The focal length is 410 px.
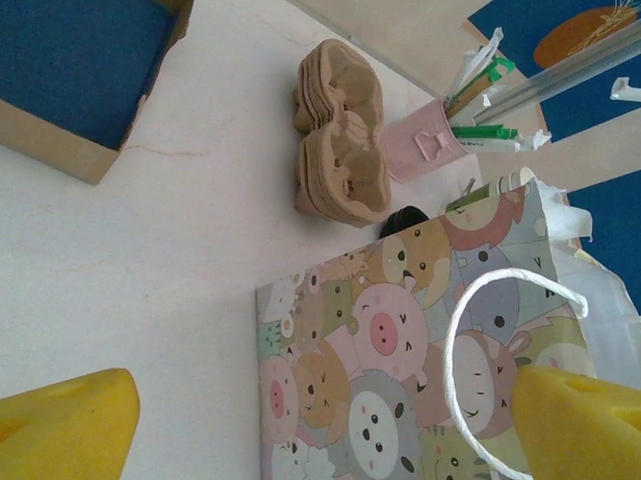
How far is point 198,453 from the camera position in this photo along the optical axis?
315mm

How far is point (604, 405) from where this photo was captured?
0.071m

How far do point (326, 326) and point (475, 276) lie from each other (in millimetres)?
121

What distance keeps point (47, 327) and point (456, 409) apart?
0.261 m

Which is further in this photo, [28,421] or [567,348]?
[567,348]

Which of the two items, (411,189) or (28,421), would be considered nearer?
(28,421)

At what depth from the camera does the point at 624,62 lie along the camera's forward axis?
29.72 inches

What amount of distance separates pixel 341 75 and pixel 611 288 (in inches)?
14.37

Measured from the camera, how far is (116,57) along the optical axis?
35.1 cm

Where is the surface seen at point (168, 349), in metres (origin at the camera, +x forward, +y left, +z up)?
(0.321, 0.120, -0.087)

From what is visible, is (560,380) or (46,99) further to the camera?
(46,99)

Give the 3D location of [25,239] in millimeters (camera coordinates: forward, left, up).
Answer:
(277, 203, 0)

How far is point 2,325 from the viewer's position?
255 mm

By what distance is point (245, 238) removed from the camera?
1.321 feet

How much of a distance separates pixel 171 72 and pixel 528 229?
1.163 ft

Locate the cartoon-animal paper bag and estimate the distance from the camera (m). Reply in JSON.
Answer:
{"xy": [400, 371], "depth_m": 0.251}

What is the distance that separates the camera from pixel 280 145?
0.473 metres

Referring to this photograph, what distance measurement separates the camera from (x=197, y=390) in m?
0.328
